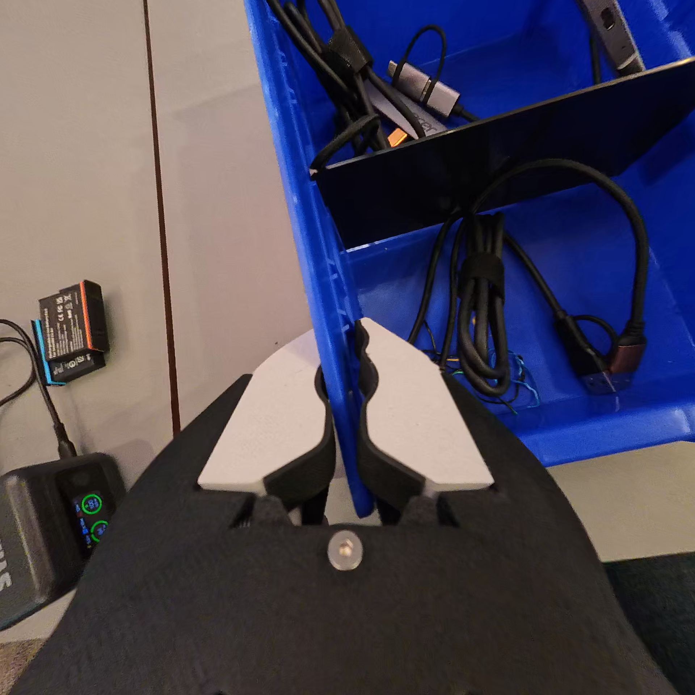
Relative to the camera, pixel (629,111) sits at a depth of 13.3 centimeters.
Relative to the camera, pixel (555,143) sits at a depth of 14.2 centimeters.
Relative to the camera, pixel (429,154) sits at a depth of 13.3 centimeters.
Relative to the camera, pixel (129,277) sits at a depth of 24.0 centimeters.
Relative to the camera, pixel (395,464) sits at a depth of 6.6 centimeters.
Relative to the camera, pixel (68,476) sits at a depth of 18.3 centimeters.
